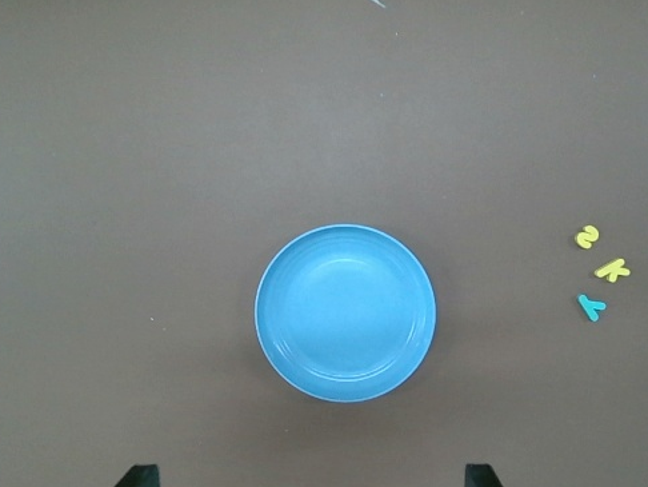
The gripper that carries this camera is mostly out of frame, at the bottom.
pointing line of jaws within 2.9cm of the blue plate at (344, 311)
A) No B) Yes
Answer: B
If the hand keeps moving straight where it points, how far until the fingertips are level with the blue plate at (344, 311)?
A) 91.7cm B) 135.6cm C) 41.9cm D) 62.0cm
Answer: C
